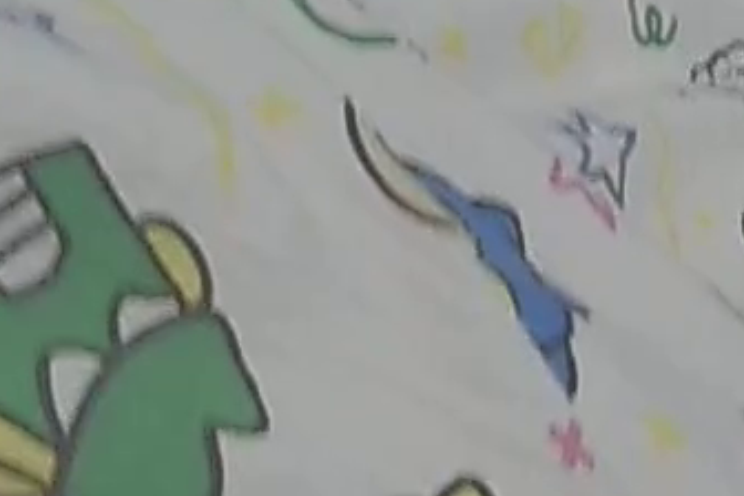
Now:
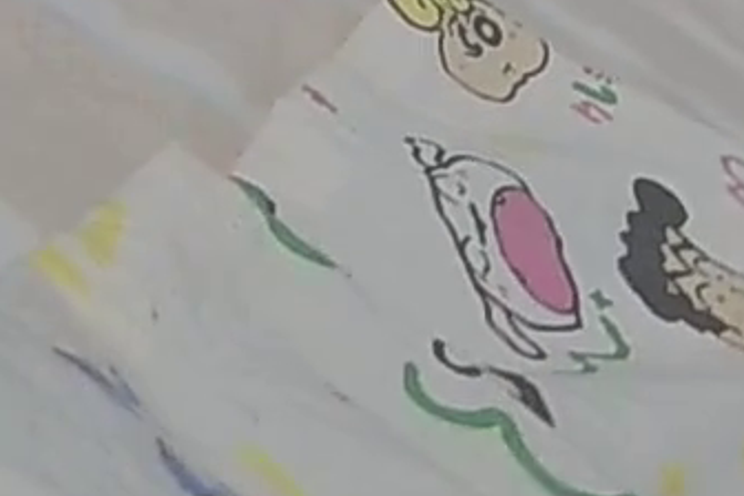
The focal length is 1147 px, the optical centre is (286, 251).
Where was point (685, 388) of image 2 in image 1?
out of view
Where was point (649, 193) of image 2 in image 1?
out of view
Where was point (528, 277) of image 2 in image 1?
out of view
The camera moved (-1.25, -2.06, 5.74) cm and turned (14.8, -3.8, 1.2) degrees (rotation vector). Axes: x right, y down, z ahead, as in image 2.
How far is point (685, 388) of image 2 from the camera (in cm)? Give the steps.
In image 1: out of view, so can't triangulate
Depth by eye ≈ 21.0 cm
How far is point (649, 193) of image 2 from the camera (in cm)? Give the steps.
In image 1: out of view, so can't triangulate
Depth by eye ≈ 26.5 cm
